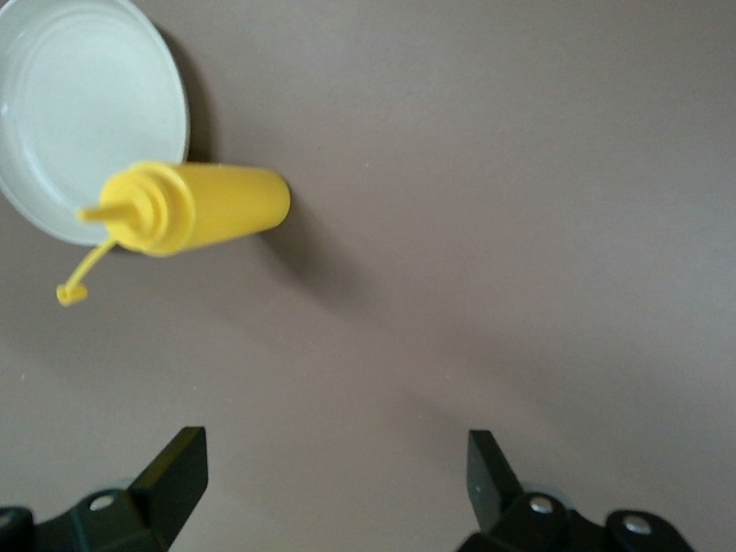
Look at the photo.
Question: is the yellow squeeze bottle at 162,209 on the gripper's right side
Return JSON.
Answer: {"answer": false}

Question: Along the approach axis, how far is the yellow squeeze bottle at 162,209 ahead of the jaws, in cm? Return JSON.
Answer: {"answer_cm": 5.6}

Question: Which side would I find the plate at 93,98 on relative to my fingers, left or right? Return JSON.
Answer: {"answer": "left"}

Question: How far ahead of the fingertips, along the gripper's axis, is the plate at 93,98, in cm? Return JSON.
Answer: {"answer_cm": 22.0}

